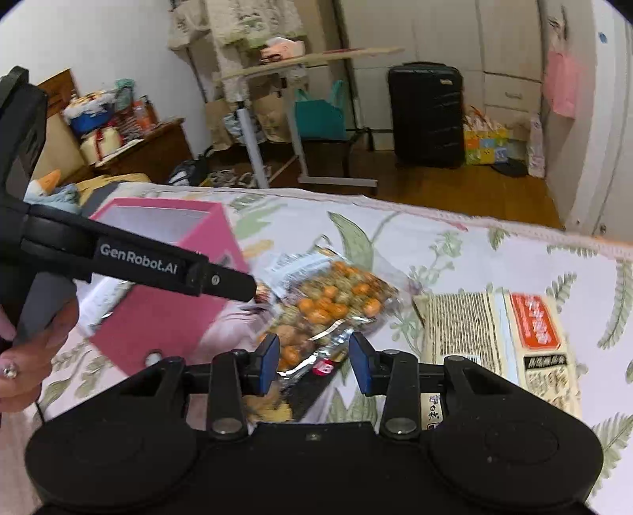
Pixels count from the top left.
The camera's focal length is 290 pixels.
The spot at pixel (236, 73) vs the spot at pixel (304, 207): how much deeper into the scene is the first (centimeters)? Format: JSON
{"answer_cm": 29.8}
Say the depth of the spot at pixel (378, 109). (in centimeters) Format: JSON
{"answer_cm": 143.1}
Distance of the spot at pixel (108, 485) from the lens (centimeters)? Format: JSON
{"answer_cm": 3.2}
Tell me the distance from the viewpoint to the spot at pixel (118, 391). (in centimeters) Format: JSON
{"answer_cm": 6.3}
